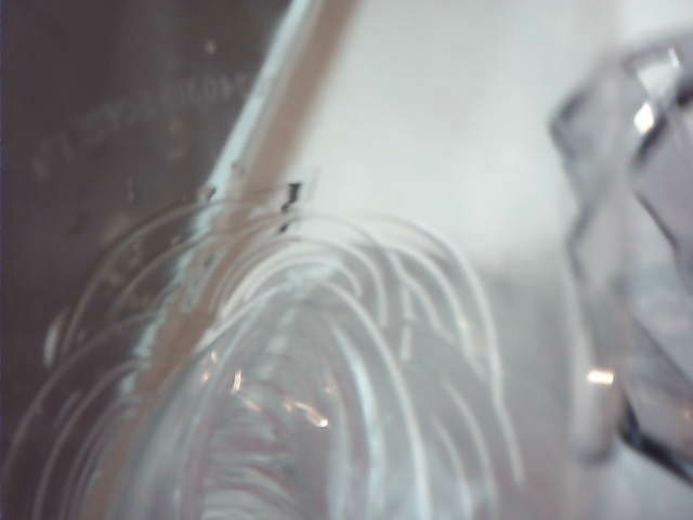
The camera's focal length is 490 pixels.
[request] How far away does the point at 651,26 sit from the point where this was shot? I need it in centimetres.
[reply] approx. 21.6 cm
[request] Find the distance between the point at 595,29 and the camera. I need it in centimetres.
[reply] approx. 23.9 cm
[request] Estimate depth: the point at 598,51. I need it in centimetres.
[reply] approx. 23.2 cm
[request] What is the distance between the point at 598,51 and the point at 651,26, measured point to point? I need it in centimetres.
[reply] approx. 2.3 cm
